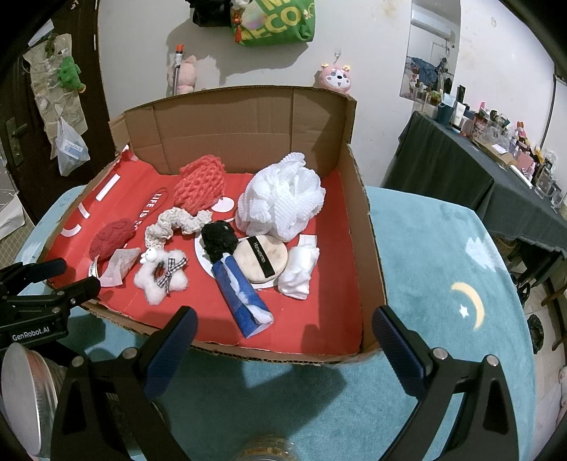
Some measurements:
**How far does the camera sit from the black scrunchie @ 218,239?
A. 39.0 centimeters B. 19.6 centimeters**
B

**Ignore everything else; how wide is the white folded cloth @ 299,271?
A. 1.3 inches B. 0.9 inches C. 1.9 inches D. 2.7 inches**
B

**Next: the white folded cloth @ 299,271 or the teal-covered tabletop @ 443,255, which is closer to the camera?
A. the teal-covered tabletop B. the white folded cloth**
B

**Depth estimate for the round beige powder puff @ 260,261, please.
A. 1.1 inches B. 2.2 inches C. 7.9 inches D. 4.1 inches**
C

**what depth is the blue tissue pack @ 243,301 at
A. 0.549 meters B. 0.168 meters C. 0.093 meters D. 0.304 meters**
B

